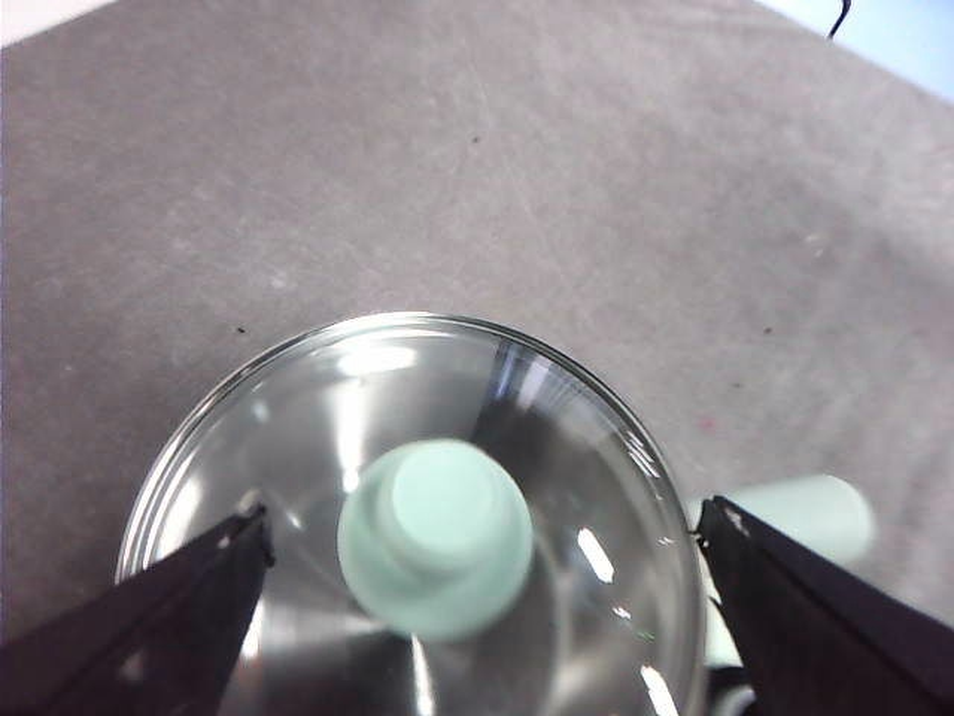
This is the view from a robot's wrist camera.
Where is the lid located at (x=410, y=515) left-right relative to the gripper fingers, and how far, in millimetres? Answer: 19 mm left
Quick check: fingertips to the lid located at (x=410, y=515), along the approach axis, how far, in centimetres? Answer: 2.7 cm
